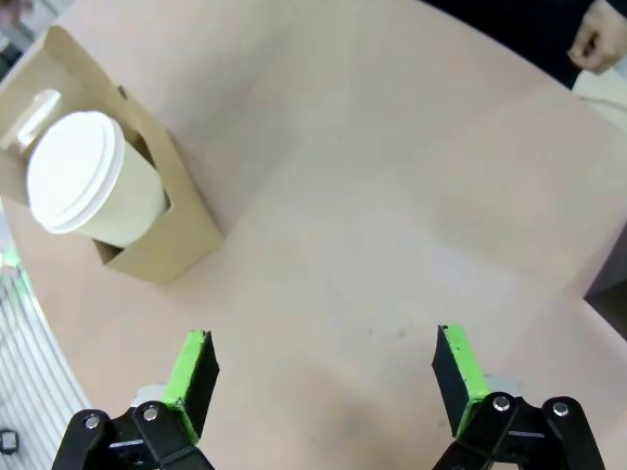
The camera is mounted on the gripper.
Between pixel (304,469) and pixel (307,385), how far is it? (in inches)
3.0
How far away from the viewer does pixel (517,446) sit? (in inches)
3.3
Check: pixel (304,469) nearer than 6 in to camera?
no
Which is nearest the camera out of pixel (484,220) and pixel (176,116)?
pixel (484,220)
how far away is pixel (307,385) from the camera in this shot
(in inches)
12.5
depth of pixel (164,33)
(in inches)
20.0
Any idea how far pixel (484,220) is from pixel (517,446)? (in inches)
10.6
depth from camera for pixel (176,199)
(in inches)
12.3
